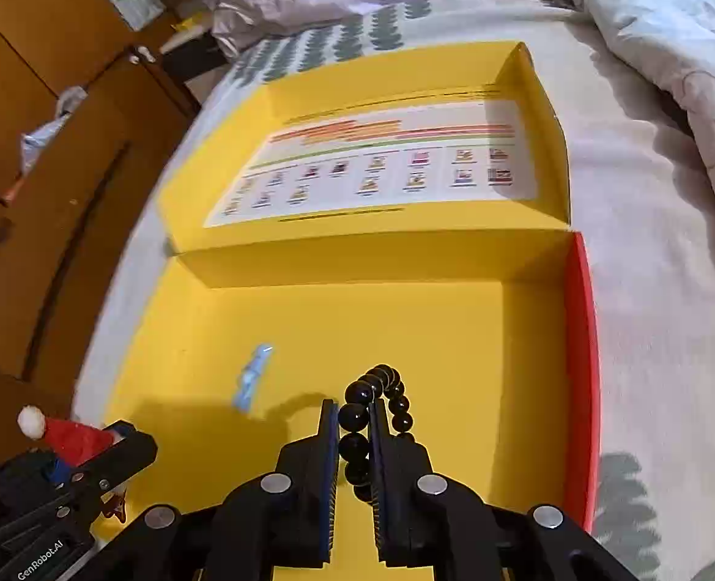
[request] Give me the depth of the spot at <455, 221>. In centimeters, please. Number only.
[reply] 23.0
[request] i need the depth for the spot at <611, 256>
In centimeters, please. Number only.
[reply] 23.1
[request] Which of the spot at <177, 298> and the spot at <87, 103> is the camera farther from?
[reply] spot at <87, 103>
